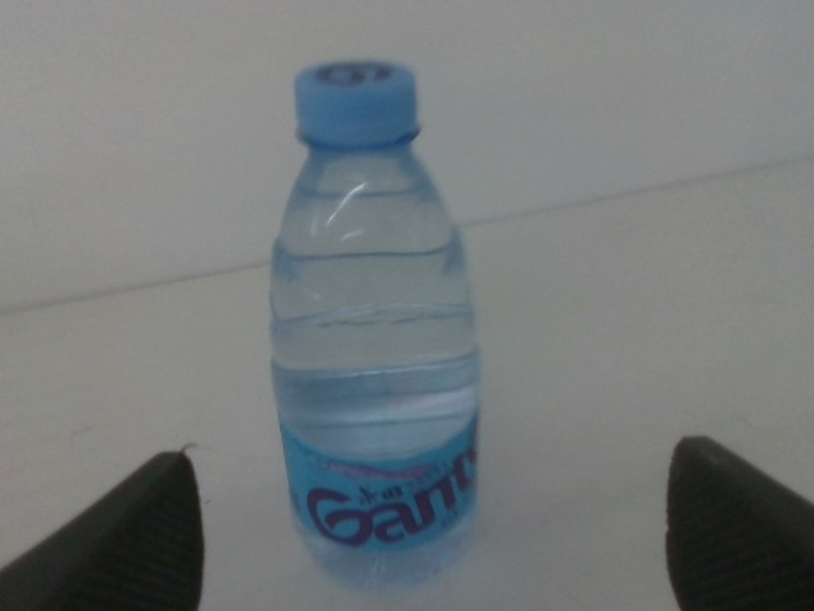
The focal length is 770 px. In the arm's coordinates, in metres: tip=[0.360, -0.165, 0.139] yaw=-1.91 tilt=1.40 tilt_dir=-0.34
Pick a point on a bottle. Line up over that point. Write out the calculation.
Bottle: at (377, 365)
Where the gripper would land: below the picture
Offset right in the picture ≈ -0.012 m
Offset up in the picture ≈ 0.094 m
Picture right, in the arm's axes = (cos(yaw), sin(yaw)) = (cos(-1.91), sin(-1.91)) = (-0.333, -0.943)
Picture up, in the arm's axes = (-sin(yaw), cos(yaw)) = (0.943, -0.333)
Move = offset right × picture right + offset up × picture up = -0.012 × (-0.333, -0.943) + 0.094 × (0.943, -0.333) = (0.093, -0.020) m
New position = tip + move = (0.360, -0.165) + (0.093, -0.020) = (0.453, -0.185) m
Length of the move = √(0.093² + (-0.020)²) = 0.095 m
Lined up before the move (within 0.02 m)? 0.095 ≥ 0.02, so no
